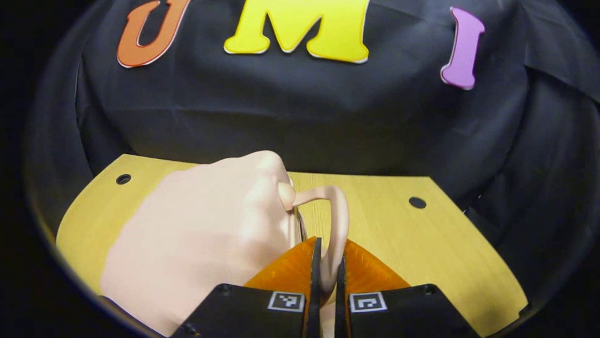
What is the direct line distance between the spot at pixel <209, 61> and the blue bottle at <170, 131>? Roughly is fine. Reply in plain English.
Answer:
I can't tell, because I don't see any blue bottle.
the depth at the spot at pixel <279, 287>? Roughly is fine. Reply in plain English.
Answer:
From the lens, the spot at pixel <279, 287> is about 8 cm away.
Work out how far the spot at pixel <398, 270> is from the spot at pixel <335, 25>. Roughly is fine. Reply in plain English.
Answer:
The straight-line distance between the spot at pixel <398, 270> and the spot at pixel <335, 25> is 56 cm.
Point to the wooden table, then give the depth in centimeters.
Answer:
<434, 248>, 31 cm
